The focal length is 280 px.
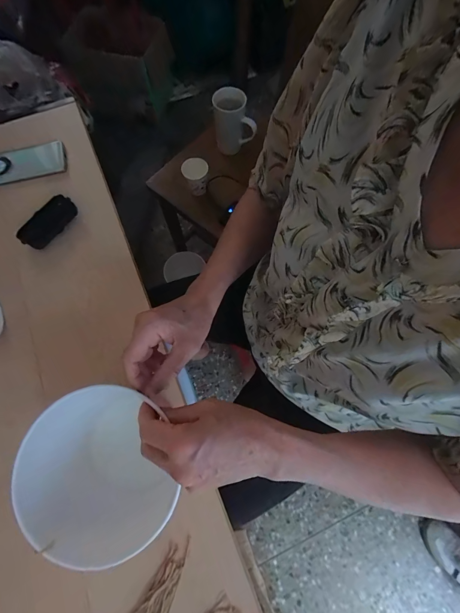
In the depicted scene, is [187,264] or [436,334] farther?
[187,264]

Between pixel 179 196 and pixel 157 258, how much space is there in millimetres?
467

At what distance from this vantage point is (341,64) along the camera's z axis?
0.232m

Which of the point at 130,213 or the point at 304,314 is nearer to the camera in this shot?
the point at 304,314

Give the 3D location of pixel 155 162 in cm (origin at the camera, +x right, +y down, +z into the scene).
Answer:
(-41.3, -79.8, 156.6)

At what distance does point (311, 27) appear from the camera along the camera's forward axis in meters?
0.705

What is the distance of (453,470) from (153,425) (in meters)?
0.279

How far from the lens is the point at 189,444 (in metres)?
0.238

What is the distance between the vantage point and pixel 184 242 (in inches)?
47.61

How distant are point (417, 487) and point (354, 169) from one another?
0.952ft

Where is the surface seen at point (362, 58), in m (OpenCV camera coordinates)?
(0.100, -0.188, 0.215)

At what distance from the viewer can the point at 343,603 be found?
2.862 feet

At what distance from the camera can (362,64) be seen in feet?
0.704

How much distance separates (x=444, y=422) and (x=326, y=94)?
293mm

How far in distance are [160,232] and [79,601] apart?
1.184 metres

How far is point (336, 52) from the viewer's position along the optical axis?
0.238 metres

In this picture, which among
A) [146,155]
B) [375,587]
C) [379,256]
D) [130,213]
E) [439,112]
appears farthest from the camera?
[146,155]

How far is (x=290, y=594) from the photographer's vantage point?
0.876m

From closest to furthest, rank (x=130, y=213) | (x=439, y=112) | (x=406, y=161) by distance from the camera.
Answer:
(x=439, y=112) < (x=406, y=161) < (x=130, y=213)

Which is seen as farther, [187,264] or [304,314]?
[187,264]

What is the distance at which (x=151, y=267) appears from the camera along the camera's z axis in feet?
4.004

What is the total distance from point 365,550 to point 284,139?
1202mm

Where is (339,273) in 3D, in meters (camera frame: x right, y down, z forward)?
(0.098, -0.030, 0.253)
